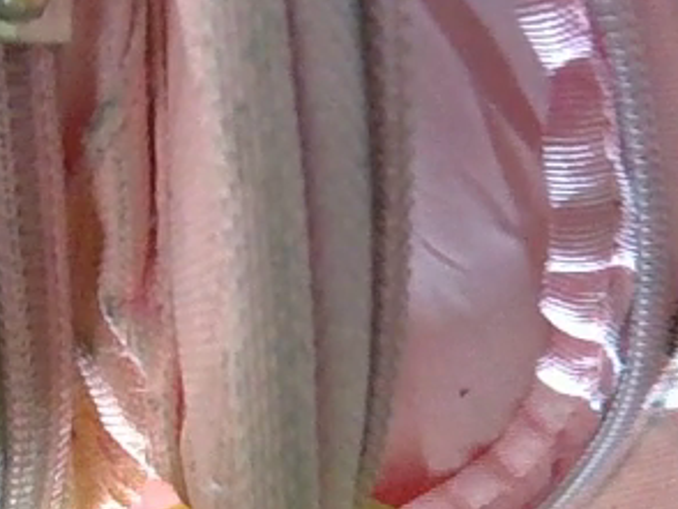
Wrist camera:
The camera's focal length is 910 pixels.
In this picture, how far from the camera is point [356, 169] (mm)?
~67mm
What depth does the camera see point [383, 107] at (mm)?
~68mm
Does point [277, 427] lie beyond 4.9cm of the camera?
Yes
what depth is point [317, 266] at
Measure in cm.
~6.7cm
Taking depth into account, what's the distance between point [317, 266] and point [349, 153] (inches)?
~0.3in
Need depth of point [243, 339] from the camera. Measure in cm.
~6.5cm
